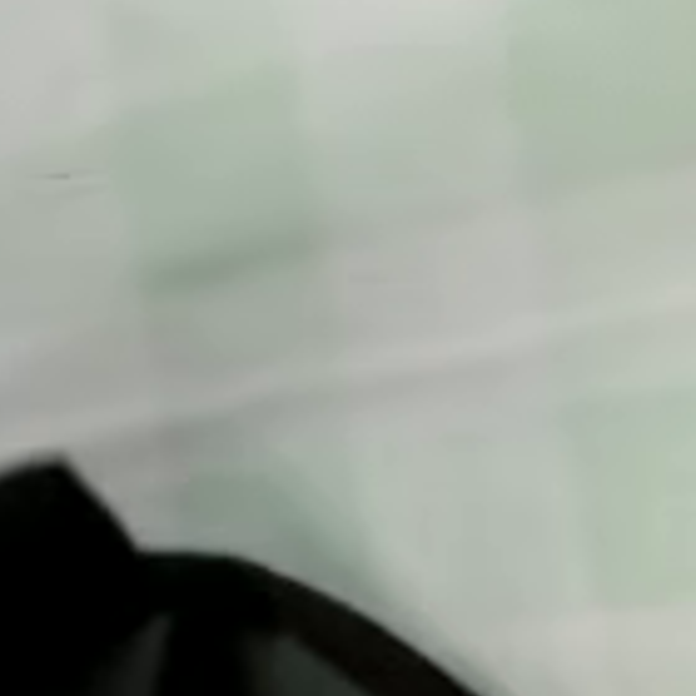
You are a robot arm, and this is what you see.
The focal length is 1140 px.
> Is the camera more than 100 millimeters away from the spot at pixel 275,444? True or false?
True
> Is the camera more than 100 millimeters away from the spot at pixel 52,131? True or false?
True
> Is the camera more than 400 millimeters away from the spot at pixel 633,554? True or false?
False
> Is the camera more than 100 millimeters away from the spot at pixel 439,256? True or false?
True
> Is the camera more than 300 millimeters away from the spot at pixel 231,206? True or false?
False
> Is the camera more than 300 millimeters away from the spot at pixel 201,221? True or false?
False
